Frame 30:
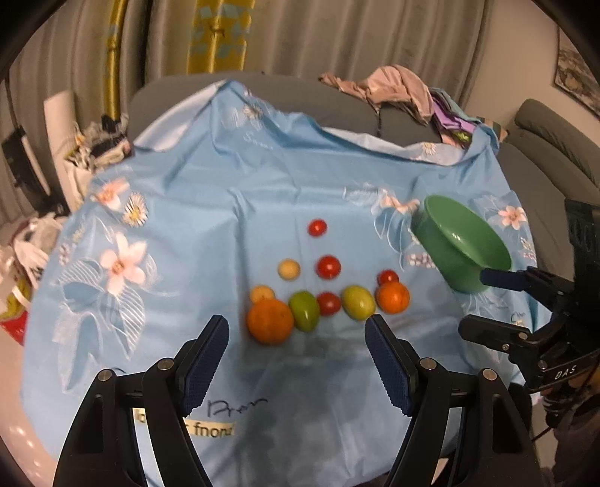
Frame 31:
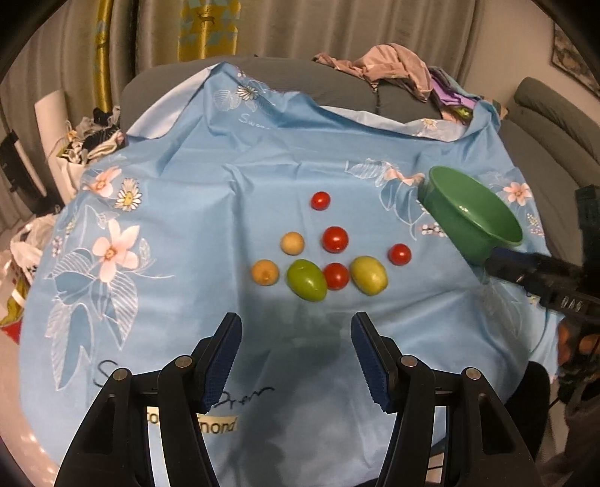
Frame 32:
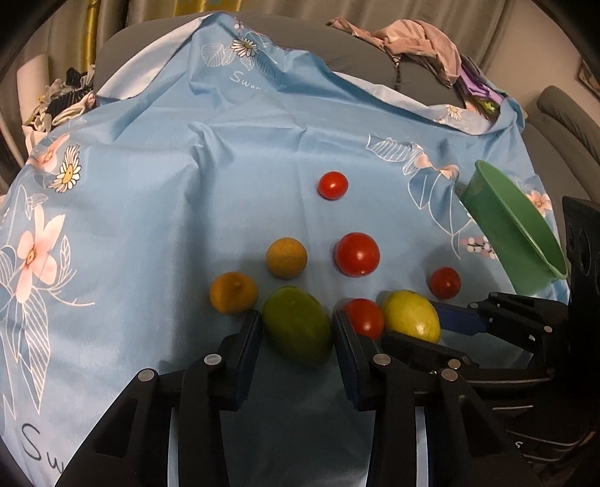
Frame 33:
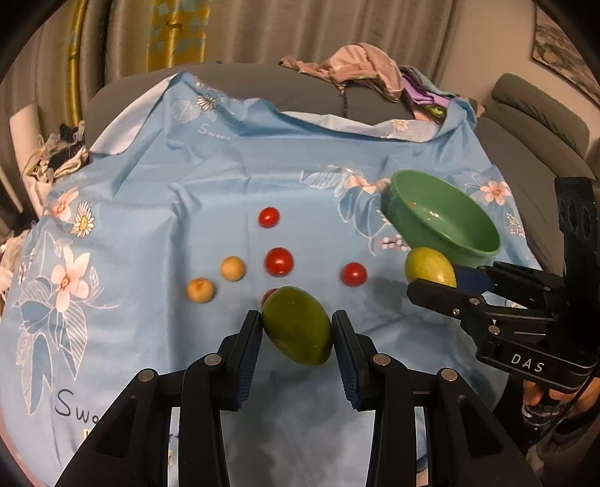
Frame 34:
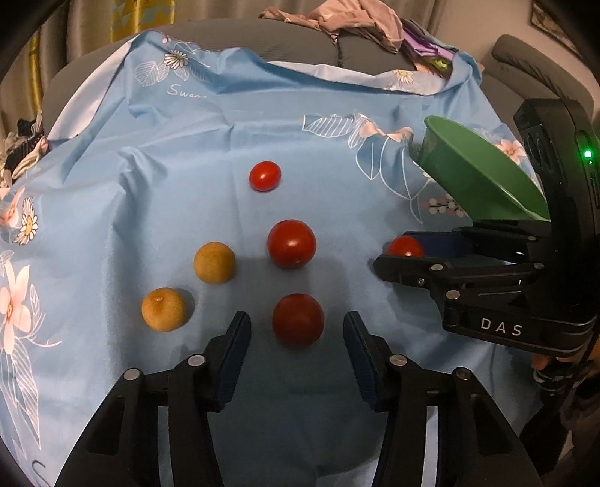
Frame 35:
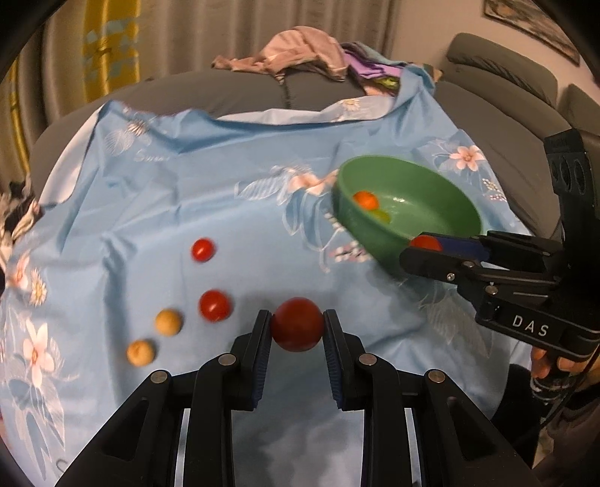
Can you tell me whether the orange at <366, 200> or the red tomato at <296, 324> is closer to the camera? The red tomato.
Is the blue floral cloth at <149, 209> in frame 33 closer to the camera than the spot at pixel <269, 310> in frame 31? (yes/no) No.
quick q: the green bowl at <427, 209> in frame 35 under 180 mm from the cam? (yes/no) No.
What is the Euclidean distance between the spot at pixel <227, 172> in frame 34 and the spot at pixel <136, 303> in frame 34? 146 mm.
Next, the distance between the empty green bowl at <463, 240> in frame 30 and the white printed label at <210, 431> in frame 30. 528 mm.
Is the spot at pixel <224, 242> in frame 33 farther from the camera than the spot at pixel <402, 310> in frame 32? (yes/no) Yes.
